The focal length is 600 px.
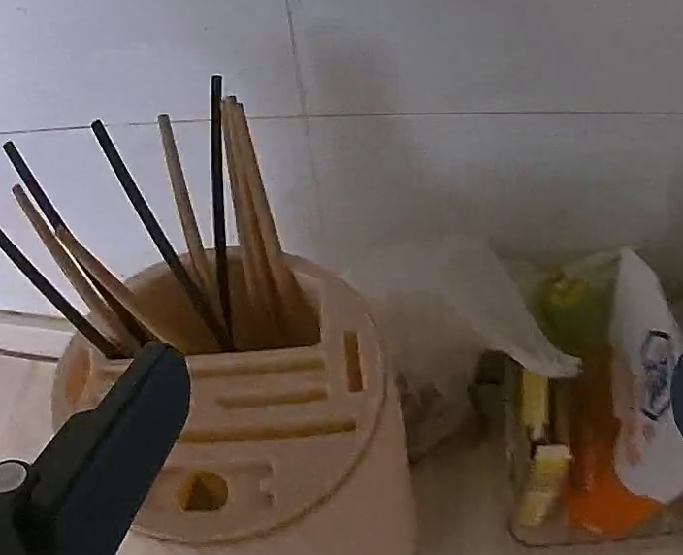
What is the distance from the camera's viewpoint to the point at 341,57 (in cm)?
28.5

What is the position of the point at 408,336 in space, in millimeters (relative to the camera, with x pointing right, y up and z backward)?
(40, -36, -362)

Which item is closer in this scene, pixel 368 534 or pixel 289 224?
pixel 368 534

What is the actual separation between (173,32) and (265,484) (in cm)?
22.2

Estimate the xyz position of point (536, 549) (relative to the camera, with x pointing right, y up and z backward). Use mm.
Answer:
(132, -203, -385)

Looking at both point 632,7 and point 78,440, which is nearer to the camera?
point 78,440

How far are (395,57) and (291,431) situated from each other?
0.183 metres

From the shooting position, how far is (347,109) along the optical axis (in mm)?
307

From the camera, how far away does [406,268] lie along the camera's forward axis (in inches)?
12.98

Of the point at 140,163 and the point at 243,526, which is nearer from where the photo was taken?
the point at 243,526

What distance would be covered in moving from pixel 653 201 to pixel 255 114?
9.57 inches

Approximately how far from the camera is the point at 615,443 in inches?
12.15

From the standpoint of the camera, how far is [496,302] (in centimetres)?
30.3

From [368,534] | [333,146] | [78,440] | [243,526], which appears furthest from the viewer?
[333,146]

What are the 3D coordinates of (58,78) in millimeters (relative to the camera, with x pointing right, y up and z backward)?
(-174, 110, -314)

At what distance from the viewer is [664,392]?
0.257 metres

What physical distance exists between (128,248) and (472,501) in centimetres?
31.0

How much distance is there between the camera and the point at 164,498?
215 mm

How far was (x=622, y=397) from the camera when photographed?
30.2 cm

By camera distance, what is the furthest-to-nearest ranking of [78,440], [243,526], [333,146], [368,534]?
[333,146] → [368,534] → [243,526] → [78,440]

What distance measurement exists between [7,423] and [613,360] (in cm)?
51.8

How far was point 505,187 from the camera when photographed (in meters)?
0.333
